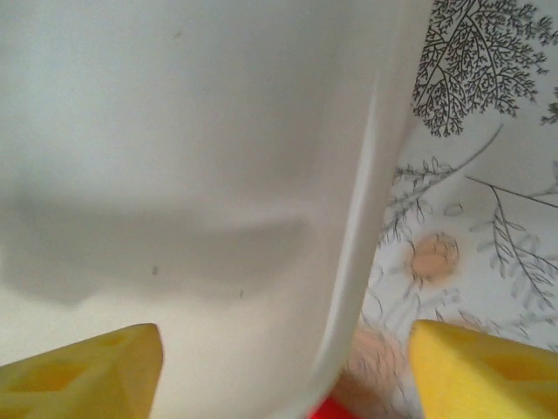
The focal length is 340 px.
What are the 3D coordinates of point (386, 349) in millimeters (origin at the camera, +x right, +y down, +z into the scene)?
(44, 58, 141)

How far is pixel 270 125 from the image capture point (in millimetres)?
133

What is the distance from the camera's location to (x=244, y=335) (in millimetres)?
148

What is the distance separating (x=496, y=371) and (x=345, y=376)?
9.1 centimetres

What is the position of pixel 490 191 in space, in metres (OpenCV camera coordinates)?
(0.079, -0.007, 0.128)

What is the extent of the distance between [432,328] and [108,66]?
15.0cm

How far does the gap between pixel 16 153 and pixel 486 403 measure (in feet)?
0.603

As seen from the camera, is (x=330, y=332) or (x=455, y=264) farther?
(x=455, y=264)

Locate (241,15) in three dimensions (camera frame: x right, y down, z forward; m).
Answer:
(-0.016, -0.074, 0.129)

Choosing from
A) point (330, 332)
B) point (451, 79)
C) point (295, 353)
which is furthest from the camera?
point (295, 353)

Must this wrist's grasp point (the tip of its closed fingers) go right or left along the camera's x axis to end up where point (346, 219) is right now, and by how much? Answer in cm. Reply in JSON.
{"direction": "right", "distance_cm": 2.5}

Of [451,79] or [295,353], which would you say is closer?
[451,79]

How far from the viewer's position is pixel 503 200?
12.8cm

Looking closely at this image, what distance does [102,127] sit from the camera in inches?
5.60

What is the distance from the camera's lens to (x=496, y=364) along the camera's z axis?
71 millimetres

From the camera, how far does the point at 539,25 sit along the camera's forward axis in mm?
120

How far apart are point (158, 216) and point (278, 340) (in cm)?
7.4

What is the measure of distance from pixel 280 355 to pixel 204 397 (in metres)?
0.042

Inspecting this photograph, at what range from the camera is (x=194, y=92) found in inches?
5.34

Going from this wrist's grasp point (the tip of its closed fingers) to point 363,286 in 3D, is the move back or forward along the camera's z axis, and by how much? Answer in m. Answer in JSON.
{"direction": "back", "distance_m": 0.019}

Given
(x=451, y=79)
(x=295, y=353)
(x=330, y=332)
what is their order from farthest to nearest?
(x=295, y=353) > (x=451, y=79) > (x=330, y=332)

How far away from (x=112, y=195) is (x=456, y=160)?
14.0 centimetres

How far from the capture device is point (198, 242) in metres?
0.144

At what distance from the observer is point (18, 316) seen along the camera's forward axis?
0.524 ft

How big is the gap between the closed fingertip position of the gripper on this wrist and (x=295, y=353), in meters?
0.060

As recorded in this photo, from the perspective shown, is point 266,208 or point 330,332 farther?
point 266,208

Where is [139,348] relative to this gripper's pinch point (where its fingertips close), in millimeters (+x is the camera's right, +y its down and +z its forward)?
(-35, -2, -12)
